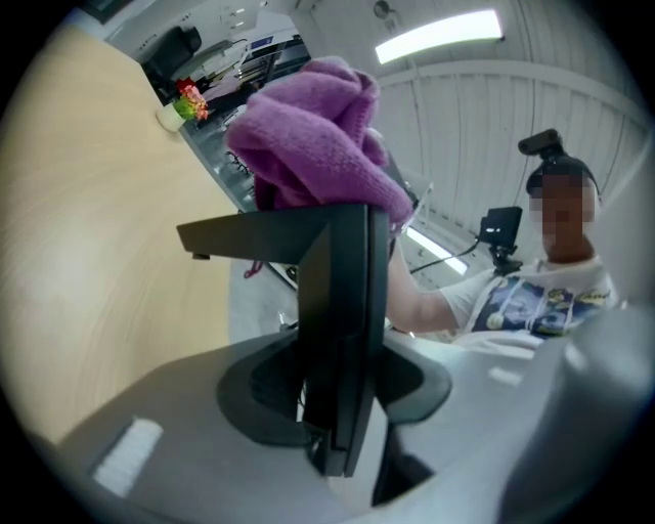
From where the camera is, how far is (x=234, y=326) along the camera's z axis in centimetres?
115.6

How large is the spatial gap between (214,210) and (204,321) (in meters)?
0.456

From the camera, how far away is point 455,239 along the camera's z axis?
67.22 inches

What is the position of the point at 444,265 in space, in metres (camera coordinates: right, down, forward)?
(2.059, 0.158, 2.406)

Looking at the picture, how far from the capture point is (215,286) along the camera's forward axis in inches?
12.12

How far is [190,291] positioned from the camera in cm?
22.9

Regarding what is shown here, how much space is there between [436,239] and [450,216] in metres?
0.473

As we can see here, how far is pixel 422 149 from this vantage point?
61.17 inches

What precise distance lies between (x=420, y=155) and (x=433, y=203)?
2.315 feet

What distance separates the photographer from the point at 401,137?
1697 mm

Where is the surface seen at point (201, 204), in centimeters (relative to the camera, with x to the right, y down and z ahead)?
(-43.6, -17.8, 41.8)

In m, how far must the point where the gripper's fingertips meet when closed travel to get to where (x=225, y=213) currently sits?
0.702

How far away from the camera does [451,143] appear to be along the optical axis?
1.163 m

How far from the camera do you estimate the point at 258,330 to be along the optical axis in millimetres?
1439

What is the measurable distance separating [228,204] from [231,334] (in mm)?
1033

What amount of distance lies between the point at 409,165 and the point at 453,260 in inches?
57.84

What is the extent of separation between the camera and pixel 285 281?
3277 millimetres

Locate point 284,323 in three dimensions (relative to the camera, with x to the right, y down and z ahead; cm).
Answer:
(-65.5, 95.7, 204.7)

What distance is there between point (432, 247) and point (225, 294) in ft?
7.884
